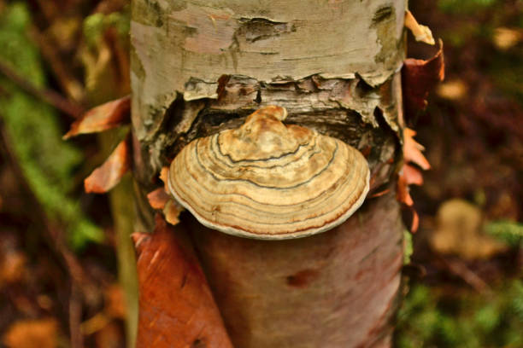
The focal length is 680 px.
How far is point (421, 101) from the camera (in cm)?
47.5
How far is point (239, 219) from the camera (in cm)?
38.7
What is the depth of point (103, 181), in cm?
50.6
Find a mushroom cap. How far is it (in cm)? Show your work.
Pixel: (269, 179)
Edges: (168, 177), (367, 181)
Size in the image = √((367 − 168)² + (181 − 177)²) = 199 px
Physical size ≈ 11.5 cm
Depth = focal length × physical size ÷ size in the image = 680 × 11.5 ÷ 199 = 39.3 cm
